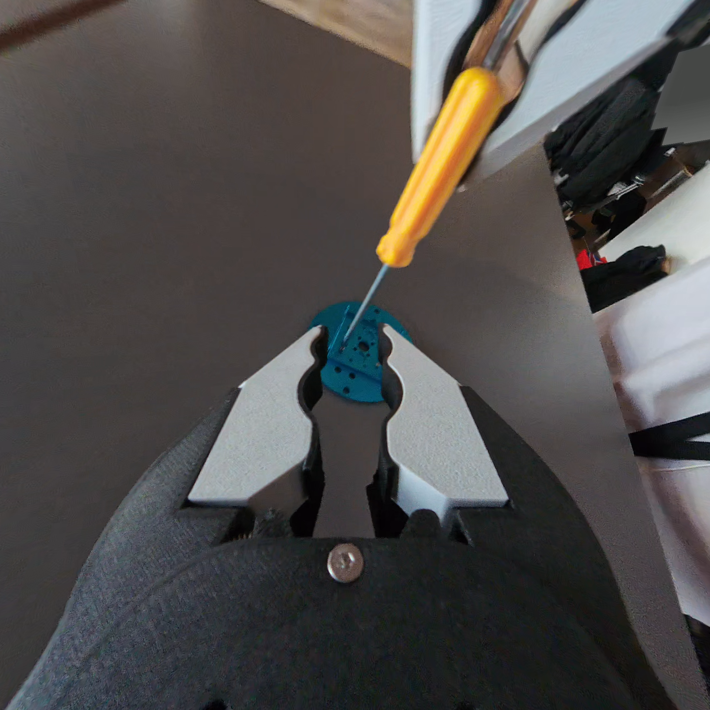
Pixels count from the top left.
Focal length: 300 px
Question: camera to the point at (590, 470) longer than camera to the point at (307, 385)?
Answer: Yes

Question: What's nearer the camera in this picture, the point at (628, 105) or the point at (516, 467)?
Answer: I'd say the point at (516, 467).

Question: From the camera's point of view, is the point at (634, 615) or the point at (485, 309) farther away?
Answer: The point at (485, 309) is more distant.

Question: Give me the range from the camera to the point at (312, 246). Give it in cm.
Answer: 24 cm, roughly.

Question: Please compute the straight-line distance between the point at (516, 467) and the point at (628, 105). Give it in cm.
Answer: Looks like 305 cm.

